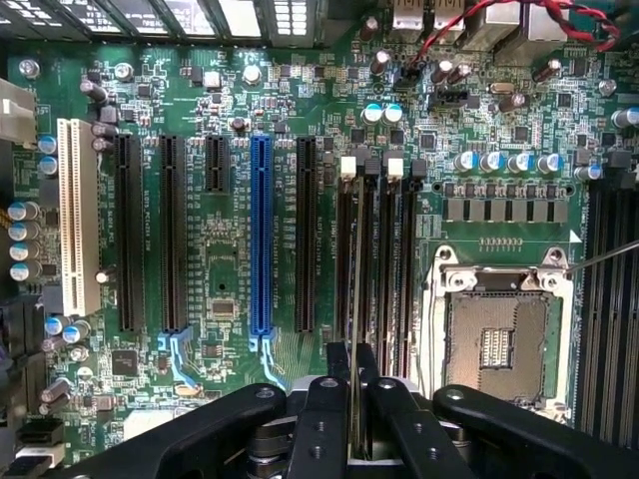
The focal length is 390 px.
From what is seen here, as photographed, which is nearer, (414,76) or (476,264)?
(414,76)

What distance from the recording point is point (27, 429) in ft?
0.602

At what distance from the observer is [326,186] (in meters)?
0.186

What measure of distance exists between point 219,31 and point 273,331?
0.138 m

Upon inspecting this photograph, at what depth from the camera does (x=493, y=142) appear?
189mm

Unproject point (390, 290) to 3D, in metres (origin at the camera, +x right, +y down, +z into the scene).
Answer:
(0.035, 0.022, 0.189)

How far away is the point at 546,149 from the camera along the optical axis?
0.190 meters

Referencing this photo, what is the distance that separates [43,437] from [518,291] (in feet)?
0.783

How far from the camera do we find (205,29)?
0.555ft

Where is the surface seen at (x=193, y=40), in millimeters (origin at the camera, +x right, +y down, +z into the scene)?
(-57, -93, 177)

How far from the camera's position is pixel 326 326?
7.55 inches

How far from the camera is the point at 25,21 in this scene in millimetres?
161

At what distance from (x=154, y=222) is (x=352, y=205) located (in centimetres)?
9.4

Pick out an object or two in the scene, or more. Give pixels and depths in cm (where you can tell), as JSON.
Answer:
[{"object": "ram", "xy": [355, 299]}, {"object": "motherboard", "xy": [230, 269], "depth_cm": 18.8}]

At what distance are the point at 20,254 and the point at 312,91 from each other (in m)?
0.152

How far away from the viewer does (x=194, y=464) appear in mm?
84
